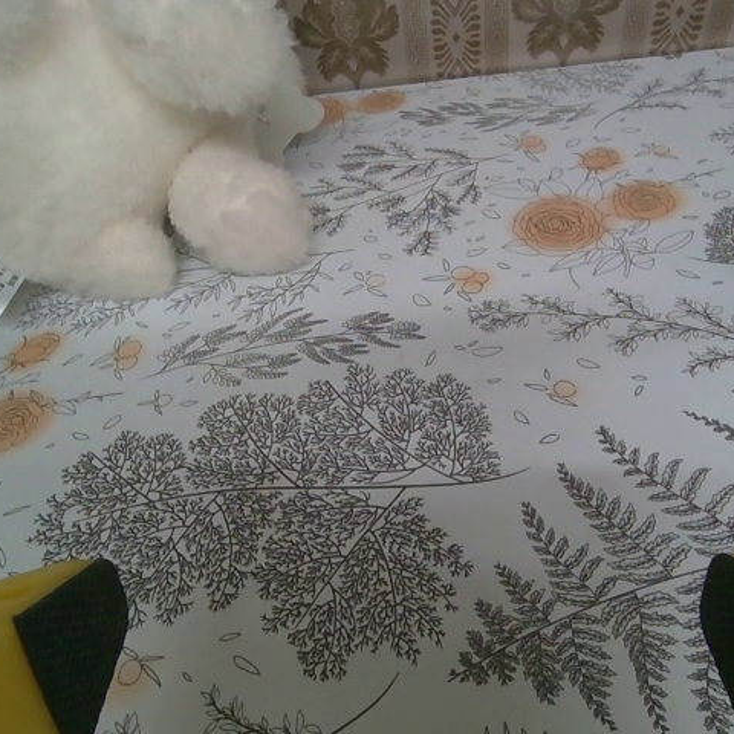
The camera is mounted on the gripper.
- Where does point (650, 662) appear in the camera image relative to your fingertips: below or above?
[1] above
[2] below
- 2
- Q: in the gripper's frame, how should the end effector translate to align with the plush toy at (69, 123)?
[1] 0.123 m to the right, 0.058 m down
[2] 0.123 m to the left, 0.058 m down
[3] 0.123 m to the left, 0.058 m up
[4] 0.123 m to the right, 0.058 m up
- 3
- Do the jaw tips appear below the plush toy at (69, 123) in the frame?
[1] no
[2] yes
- 2
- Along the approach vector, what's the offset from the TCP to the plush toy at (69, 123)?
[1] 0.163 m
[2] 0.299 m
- 1
